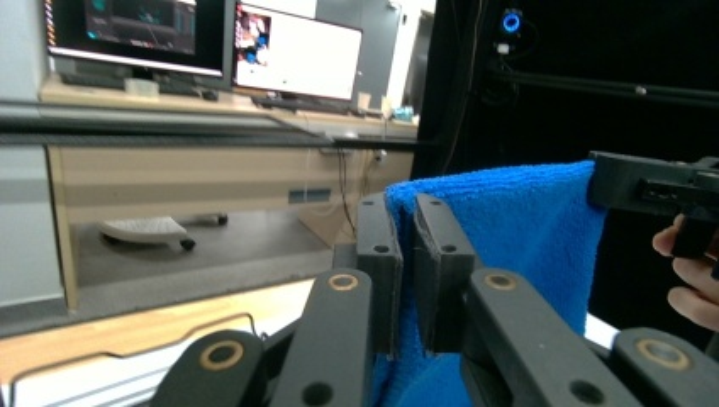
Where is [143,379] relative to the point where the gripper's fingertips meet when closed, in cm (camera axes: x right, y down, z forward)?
(-22.0, 16.2, 24.0)

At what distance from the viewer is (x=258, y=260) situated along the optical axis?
1815 mm

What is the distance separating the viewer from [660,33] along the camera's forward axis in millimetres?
1097

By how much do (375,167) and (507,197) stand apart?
1.674 metres

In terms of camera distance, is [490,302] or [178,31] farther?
[178,31]

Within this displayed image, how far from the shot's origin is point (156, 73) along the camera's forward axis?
1558mm

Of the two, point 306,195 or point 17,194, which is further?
point 306,195

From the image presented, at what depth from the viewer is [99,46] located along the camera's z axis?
4.516 feet

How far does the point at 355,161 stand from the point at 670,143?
1149 millimetres

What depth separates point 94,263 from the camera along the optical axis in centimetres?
156.2

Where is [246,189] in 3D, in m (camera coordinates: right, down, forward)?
(-0.465, -0.060, 1.509)

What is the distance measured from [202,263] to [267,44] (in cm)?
105.2

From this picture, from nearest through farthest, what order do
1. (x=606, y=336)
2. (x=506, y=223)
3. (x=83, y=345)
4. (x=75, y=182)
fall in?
(x=506, y=223)
(x=83, y=345)
(x=606, y=336)
(x=75, y=182)

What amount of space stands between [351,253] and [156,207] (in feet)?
4.798

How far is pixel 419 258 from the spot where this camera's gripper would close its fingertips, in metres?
0.027

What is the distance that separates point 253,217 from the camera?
2276 mm

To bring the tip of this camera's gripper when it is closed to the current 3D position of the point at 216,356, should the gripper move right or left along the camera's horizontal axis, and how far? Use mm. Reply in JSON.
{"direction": "left", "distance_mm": 31}

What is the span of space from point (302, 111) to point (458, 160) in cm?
72.3

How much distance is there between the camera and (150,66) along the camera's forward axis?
4.912 ft

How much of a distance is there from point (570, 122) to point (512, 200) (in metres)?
1.437

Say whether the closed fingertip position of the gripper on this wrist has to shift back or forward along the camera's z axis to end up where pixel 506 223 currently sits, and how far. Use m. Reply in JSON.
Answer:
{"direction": "forward", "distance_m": 0.025}

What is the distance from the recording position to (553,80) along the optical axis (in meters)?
1.342

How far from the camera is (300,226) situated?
89.15 inches

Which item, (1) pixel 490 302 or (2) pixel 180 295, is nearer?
(1) pixel 490 302

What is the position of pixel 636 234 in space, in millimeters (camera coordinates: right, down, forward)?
(867, 97, 1143)

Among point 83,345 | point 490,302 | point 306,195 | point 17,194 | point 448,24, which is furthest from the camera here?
point 306,195

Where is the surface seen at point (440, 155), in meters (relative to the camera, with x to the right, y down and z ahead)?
(0.348, -0.212, 1.603)
